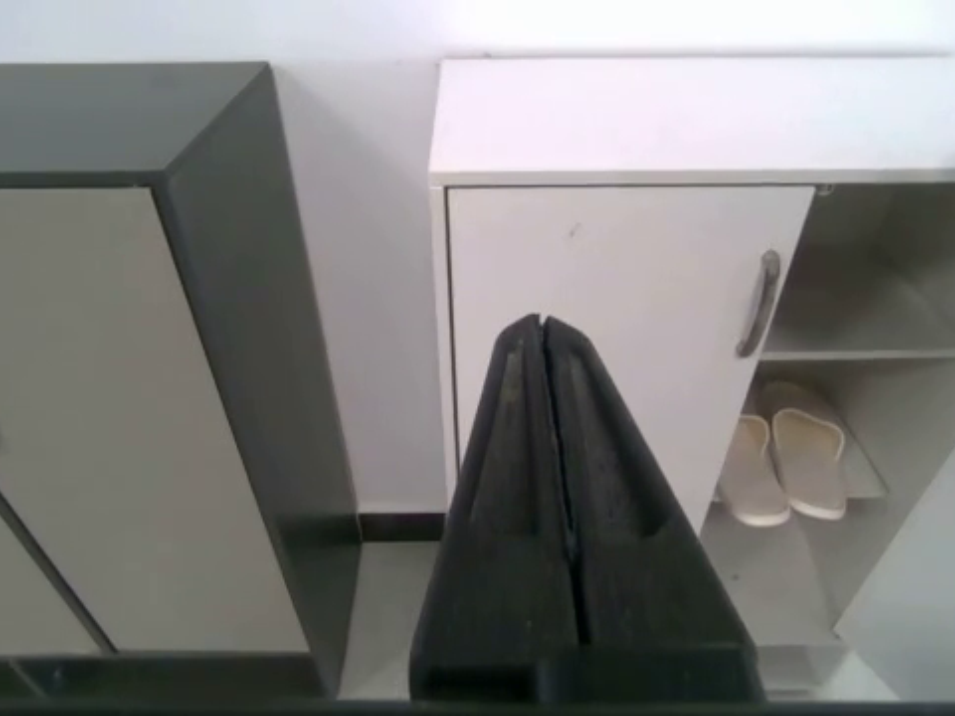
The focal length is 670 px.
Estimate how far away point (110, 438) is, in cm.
56.6
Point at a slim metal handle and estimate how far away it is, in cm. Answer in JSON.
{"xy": [772, 265], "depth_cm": 45.8}
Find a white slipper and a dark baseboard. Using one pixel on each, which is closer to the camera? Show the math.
White slipper: pixel (806, 434), depth ≈ 79.0 cm
Dark baseboard: pixel (382, 526), depth ≈ 108.6 cm
Depths: 79.0 < 108.6
Answer: white slipper
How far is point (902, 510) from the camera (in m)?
0.706
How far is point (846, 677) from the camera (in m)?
0.915
